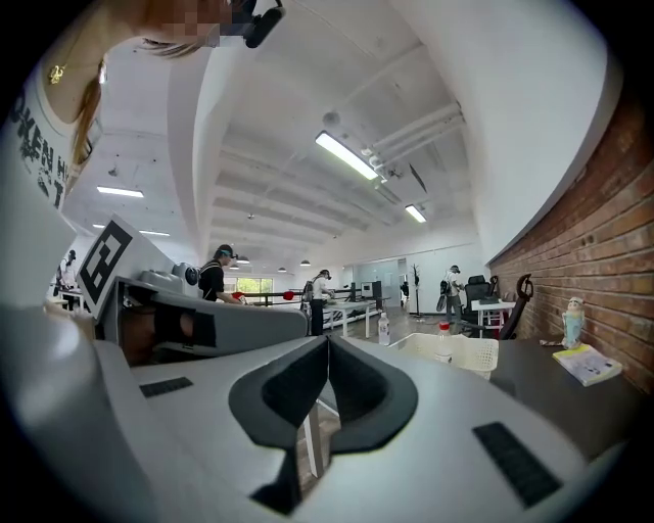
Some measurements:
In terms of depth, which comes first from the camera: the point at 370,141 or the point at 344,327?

The point at 370,141 is closest.

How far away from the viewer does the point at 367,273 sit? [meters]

I'd estimate 6.27m.

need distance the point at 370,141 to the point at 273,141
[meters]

That's roughly 1.59m.

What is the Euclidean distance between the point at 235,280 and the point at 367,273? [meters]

The distance is about 5.32m.

